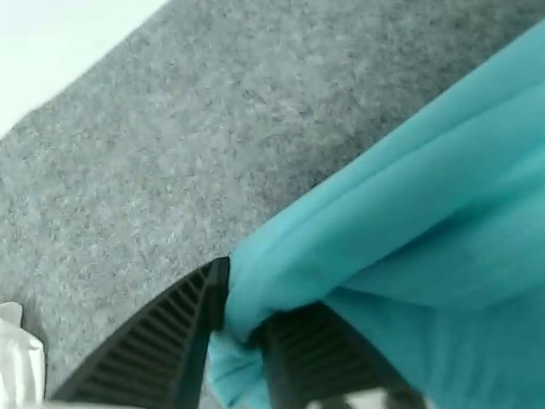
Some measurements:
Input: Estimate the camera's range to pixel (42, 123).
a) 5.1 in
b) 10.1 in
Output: b)
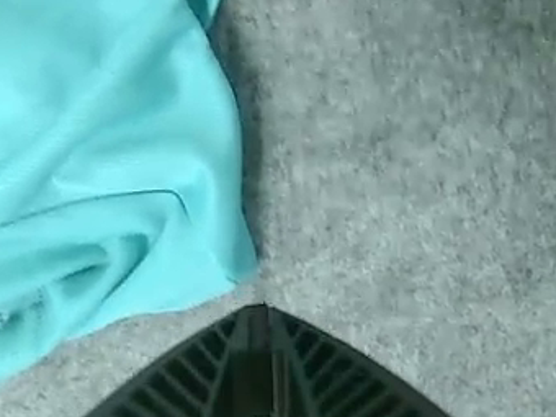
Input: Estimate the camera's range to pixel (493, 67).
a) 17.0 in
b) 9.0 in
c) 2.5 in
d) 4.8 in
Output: b)
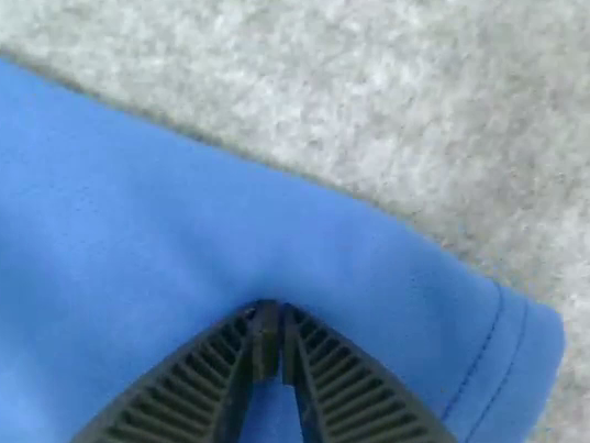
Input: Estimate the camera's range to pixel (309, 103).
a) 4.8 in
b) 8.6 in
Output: a)
